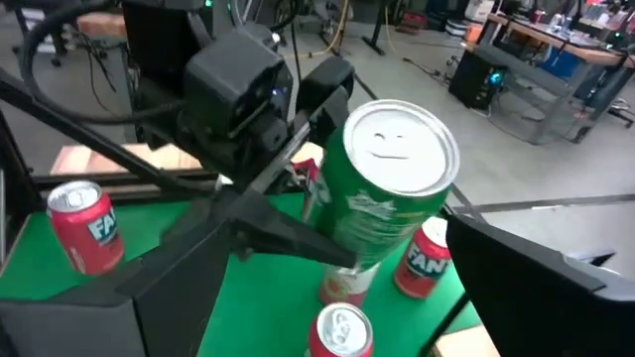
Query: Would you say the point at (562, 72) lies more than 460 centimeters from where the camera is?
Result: No.
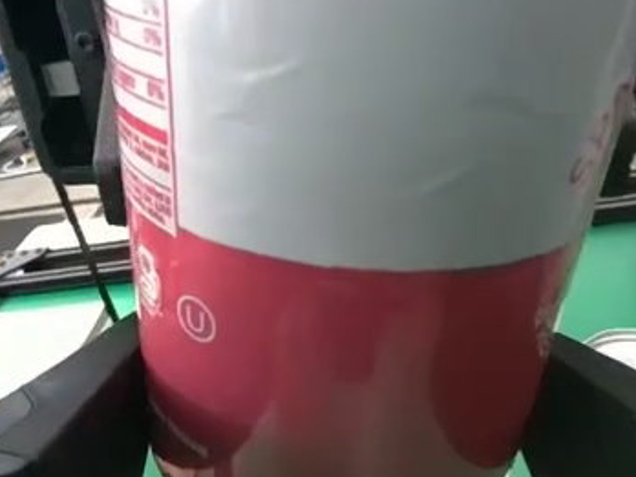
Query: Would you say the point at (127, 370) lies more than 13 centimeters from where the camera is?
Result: No.
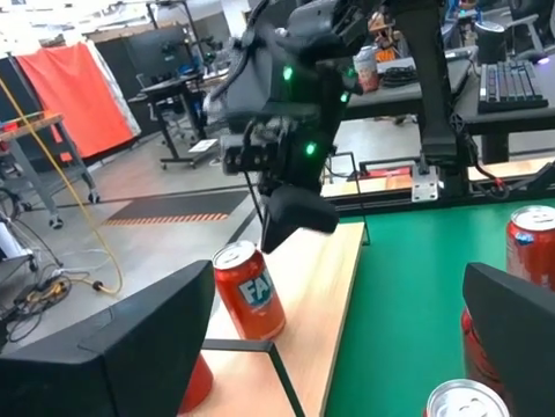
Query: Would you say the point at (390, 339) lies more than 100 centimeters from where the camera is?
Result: No.
